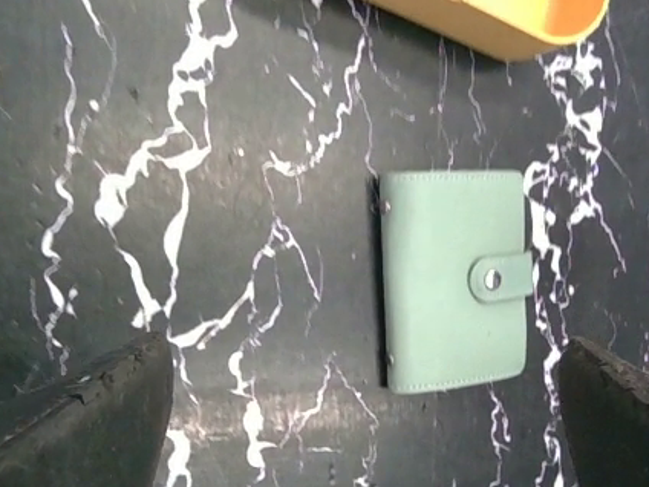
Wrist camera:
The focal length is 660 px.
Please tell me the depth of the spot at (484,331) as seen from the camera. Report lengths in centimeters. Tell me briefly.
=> About 32.1 centimeters from the camera.
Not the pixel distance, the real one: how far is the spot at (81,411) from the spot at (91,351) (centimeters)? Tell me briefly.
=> 17.7 centimeters
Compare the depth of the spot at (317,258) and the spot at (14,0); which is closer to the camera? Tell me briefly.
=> Looks like the spot at (14,0).
